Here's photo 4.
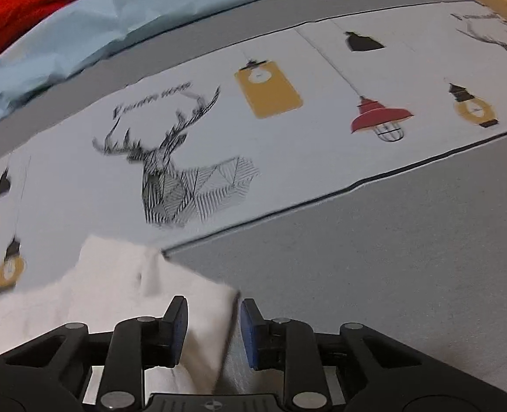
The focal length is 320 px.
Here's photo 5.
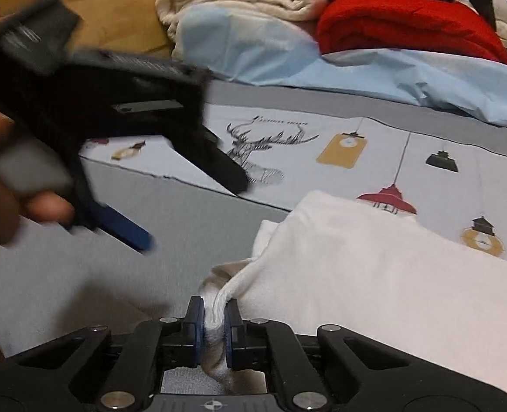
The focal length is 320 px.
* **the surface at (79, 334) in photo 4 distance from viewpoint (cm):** 7.6
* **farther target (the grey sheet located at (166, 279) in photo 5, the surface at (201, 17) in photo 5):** surface at (201, 17) in photo 5
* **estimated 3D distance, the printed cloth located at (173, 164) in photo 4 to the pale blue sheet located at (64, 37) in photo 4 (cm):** 44.8
